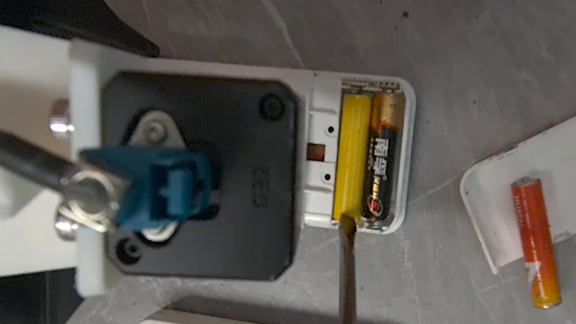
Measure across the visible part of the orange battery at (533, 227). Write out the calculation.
Actual size ≈ 4.3 cm
Edges: (524, 177), (549, 307)
Apparent size = sqrt((549 - 524)^2 + (307 - 177)^2) = 132 px
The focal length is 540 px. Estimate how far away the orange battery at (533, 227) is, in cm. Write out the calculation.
Distance = focal length * actual size / apparent size = 540 * 4.3 / 132 = 17.6 cm
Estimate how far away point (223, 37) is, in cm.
21.0
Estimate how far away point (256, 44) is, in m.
0.21
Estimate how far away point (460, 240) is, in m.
0.20
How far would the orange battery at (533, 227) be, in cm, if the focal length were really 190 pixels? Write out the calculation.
Distance = focal length * actual size / apparent size = 190 * 4.3 / 132 = 6.2 cm
